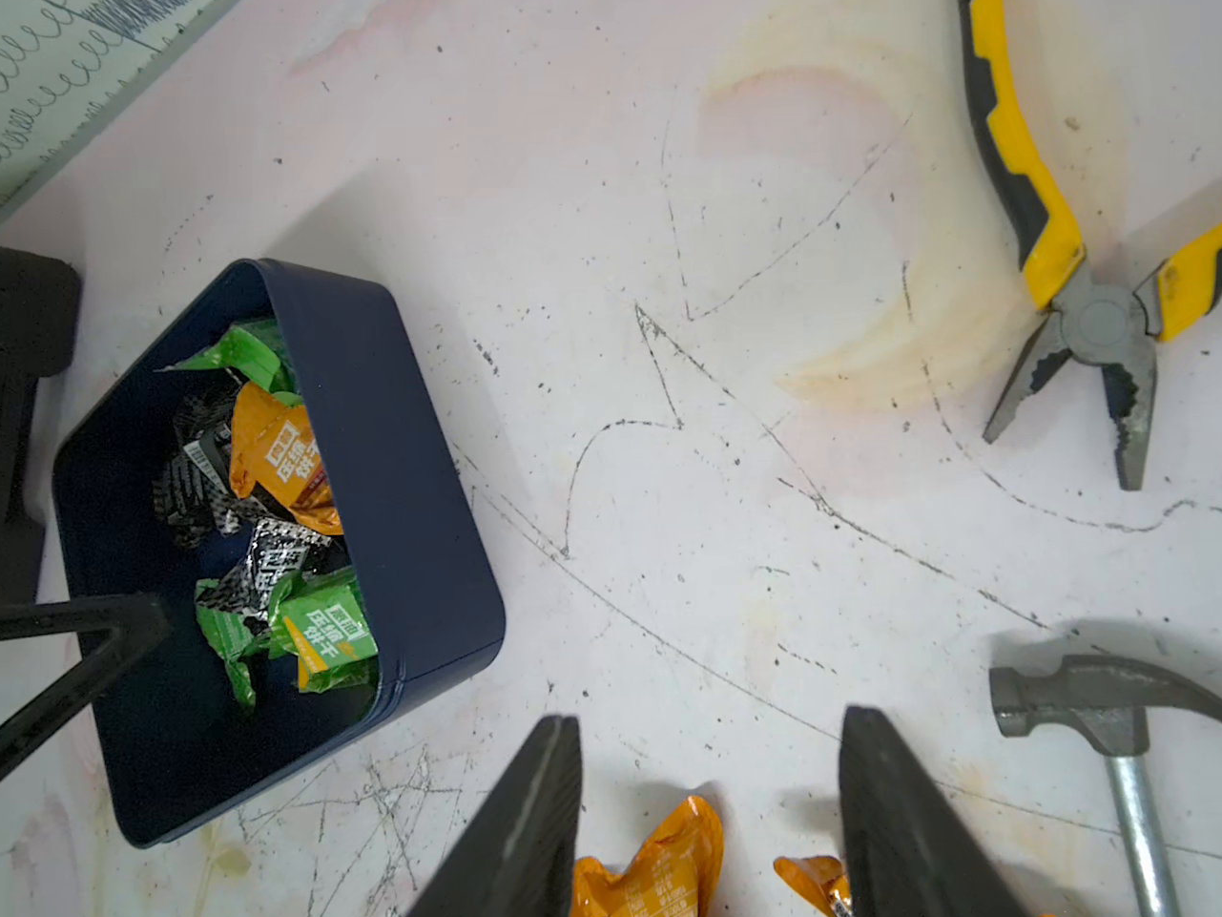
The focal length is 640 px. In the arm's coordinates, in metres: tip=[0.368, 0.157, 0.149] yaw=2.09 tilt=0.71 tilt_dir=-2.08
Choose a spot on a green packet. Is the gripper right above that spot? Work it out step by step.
Green packet: pixel (250, 348)
Spot straight below the gripper: (864, 596)
Offset right in the image ≈ -0.243 m
Offset up in the image ≈ 0.084 m
Image right, in the arm's axes = (cos(yaw), sin(yaw)) = (cos(2.09), sin(2.09)) = (-0.496, 0.868)
Image up, in the arm's axes = (-sin(yaw), cos(yaw)) = (-0.868, -0.496)
Move = offset right × image right + offset up × image up = -0.243 × (-0.496, 0.868) + 0.084 × (-0.868, -0.496) = (0.048, -0.253) m
Goal = tip + move = (0.368, 0.157) + (0.048, -0.253) = (0.416, -0.096) m
Distance to move = √(0.048² + (-0.253)²) = 0.258 m
Lined up (within 0.02 m)? 0.258 ≥ 0.02, so no
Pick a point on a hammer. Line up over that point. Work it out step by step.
Hammer: pixel (1096, 694)
Spot straight below the gripper: (864, 596)
Offset right in the image ≈ 0.064 m
Offset up in the image ≈ -0.016 m
Image right, in the arm's axes = (cos(yaw), sin(yaw)) = (cos(2.09), sin(2.09)) = (-0.496, 0.868)
Image up, in the arm's axes = (-sin(yaw), cos(yaw)) = (-0.868, -0.496)
Move = offset right × image right + offset up × image up = 0.064 × (-0.496, 0.868) + (-0.016) × (-0.868, -0.496) = (-0.018, 0.063) m
Goal = tip + move = (0.368, 0.157) + (-0.018, 0.063) = (0.350, 0.220) m
Distance to move = √((-0.018)² + 0.063²) = 0.066 m
Lined up before moving (within 0.02 m)? 0.066 ≥ 0.02, so no
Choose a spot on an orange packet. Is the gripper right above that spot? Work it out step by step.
Orange packet: pixel (276, 459)
Spot straight below the gripper: (864, 596)
Offset right in the image ≈ -0.229 m
Offset up in the image ≈ 0.041 m
Image right, in the arm's axes = (cos(yaw), sin(yaw)) = (cos(2.09), sin(2.09)) = (-0.496, 0.868)
Image up, in the arm's axes = (-sin(yaw), cos(yaw)) = (-0.868, -0.496)
Move = offset right × image right + offset up × image up = -0.229 × (-0.496, 0.868) + 0.041 × (-0.868, -0.496) = (0.078, -0.219) m
Goal = tip + move = (0.368, 0.157) + (0.078, -0.219) = (0.446, -0.062) m
Distance to move = √(0.078² + (-0.219)²) = 0.232 m
Lined up (within 0.02 m)? 0.232 ≥ 0.02, so no
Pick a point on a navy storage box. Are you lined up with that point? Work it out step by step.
Navy storage box: pixel (187, 749)
Spot straight below the gripper: (864, 596)
Offset right in the image ≈ -0.317 m
Offset up in the image ≈ -0.089 m
Image right, in the arm's axes = (cos(yaw), sin(yaw)) = (cos(2.09), sin(2.09)) = (-0.496, 0.868)
Image up, in the arm's axes = (-sin(yaw), cos(yaw)) = (-0.868, -0.496)
Move = offset right × image right + offset up × image up = -0.317 × (-0.496, 0.868) + (-0.089) × (-0.868, -0.496) = (0.234, -0.231) m
Goal = tip + move = (0.368, 0.157) + (0.234, -0.231) = (0.602, -0.074) m
Distance to move = √(0.234² + (-0.231)²) = 0.329 m
Lined up (within 0.02 m)? 0.329 ≥ 0.02, so no
